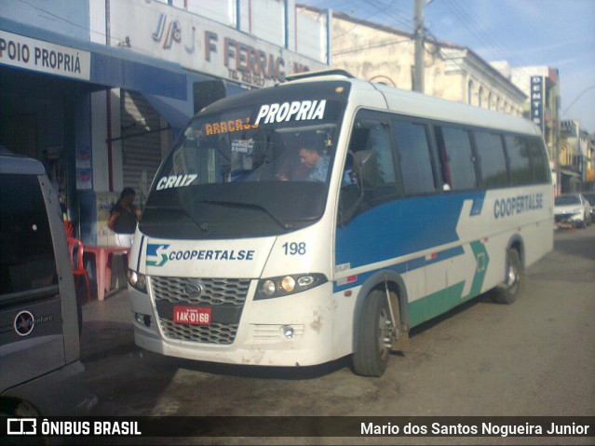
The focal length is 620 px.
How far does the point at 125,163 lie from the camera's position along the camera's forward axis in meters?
11.8

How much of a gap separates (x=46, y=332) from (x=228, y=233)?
74.3 inches

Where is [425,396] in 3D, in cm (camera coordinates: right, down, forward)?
(112, 152, 547)

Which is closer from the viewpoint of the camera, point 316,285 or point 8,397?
point 8,397

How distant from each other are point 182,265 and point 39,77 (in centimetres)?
636

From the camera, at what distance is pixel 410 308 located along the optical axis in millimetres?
6558

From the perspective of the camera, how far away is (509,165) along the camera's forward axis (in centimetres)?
986

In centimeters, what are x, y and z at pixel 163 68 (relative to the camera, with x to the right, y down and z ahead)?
(-225, -260, 1045)

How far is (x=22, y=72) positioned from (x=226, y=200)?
17.8ft

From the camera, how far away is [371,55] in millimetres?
32278

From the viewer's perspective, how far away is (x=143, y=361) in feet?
22.4

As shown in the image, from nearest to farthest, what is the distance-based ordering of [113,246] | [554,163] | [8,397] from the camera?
1. [8,397]
2. [113,246]
3. [554,163]

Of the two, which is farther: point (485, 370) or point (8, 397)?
point (485, 370)

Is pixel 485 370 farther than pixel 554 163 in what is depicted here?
No

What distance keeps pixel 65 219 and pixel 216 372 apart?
6.19 meters

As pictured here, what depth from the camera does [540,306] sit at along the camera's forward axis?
31.4ft

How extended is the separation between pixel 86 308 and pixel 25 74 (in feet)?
12.4

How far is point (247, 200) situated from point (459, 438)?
257 cm

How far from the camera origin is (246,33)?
48.1 feet

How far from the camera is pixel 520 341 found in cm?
741

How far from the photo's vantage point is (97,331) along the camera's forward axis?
806 cm

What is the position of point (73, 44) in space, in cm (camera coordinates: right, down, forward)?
(-315, -251, 874)

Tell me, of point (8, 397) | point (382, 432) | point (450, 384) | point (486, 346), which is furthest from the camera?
point (486, 346)
